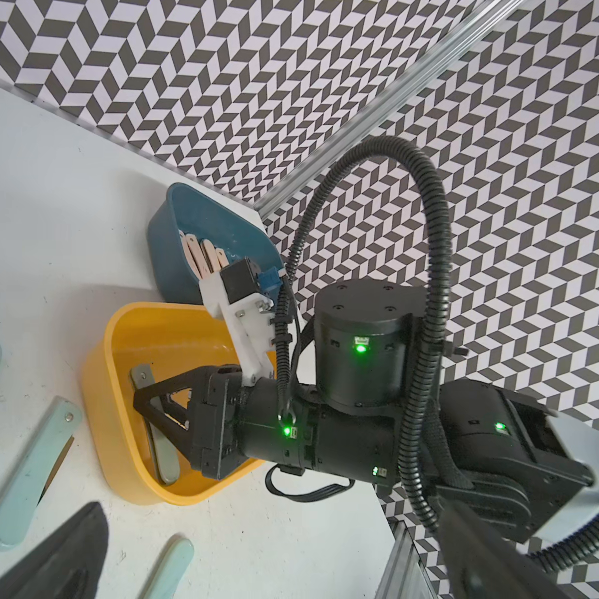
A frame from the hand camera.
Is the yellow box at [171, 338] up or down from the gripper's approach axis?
down
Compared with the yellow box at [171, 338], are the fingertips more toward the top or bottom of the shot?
bottom
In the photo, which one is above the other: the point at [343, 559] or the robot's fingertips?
the robot's fingertips
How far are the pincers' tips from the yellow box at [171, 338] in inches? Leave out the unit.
12
